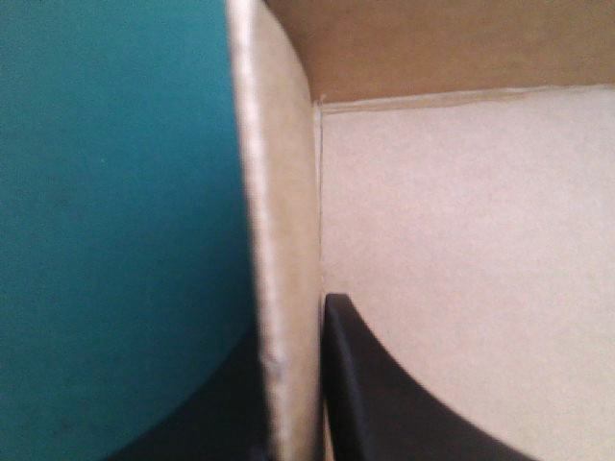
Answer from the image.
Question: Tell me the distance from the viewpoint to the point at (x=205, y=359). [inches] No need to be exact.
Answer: Roughly 6 inches from the viewpoint.

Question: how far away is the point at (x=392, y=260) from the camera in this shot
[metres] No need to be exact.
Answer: It's 0.15 metres away.

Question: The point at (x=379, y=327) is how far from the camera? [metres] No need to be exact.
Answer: Its depth is about 0.15 metres.

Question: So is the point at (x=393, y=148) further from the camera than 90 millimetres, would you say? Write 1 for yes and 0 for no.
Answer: 1

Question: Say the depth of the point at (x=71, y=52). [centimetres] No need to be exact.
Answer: Roughly 16 centimetres.

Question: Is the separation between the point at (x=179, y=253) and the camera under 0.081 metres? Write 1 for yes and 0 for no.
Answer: 0

